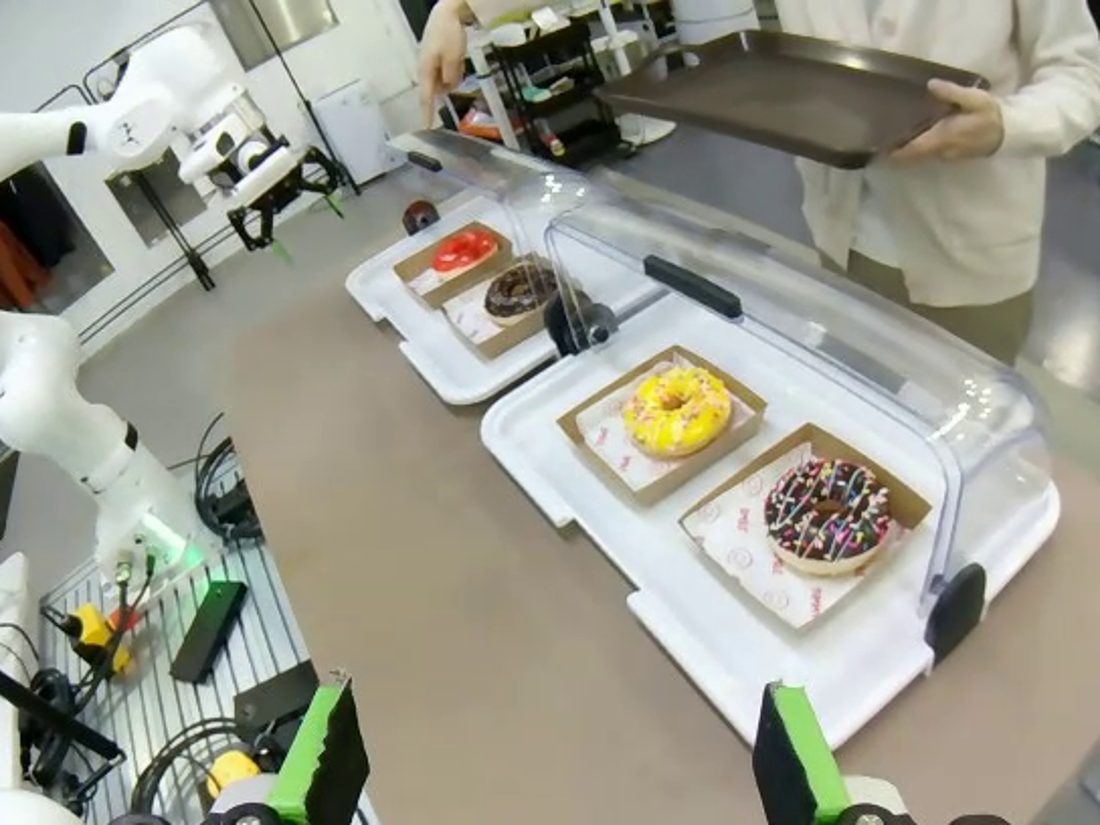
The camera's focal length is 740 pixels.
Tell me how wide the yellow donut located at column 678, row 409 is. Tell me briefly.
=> That'd be about 0.09 meters.
